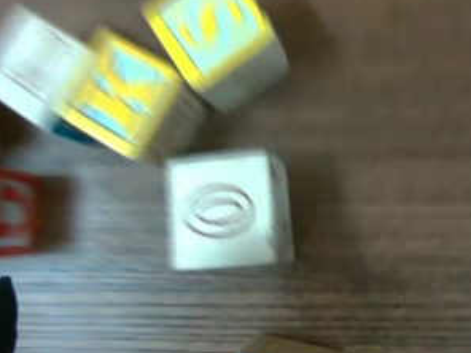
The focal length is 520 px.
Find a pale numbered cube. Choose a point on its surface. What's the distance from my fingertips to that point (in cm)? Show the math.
Where the fingertips would meet: pixel (259, 312), depth: about 9.5 cm
Pale numbered cube: pixel (228, 204), depth: about 14.6 cm
Ahead = object depth - fingertip depth = 14.6 - 9.5 = 5.1 cm
Right of the fingertips: about -0.9 cm
Down from the fingertips: about -1.2 cm
Straight-line distance = sqrt(ahead^2 + right^2 + down^2) = sqrt(5.1^2 + (-0.9)^2 + (-1.2)^2) = 5.3 cm
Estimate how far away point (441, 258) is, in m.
0.161
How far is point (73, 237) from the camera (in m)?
0.185
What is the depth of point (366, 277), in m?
0.164
